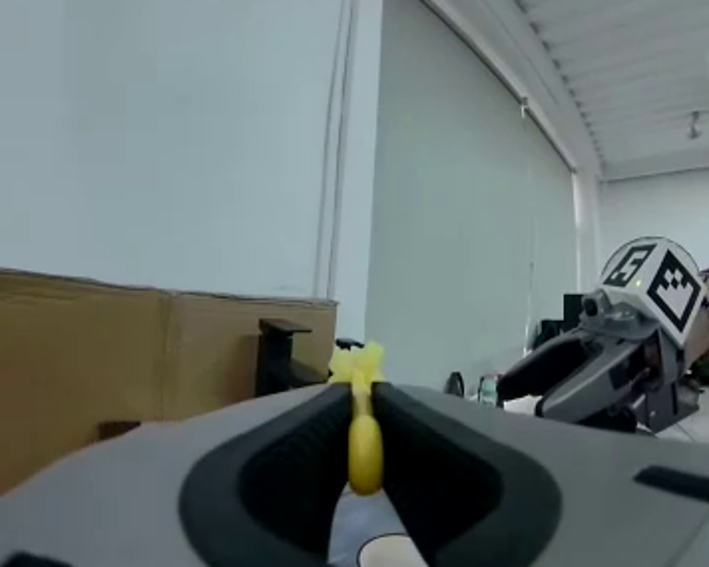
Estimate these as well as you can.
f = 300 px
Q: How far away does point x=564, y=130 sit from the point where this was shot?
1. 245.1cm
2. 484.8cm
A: 1. 245.1cm
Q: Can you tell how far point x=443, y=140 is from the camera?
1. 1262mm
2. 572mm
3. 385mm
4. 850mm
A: 1. 1262mm
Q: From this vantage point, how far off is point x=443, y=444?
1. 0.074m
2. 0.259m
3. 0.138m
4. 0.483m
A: 1. 0.074m
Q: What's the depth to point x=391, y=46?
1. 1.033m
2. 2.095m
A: 1. 1.033m
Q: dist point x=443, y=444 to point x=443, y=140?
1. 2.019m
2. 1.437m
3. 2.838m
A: 2. 1.437m
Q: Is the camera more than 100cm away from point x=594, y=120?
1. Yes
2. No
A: 1. Yes
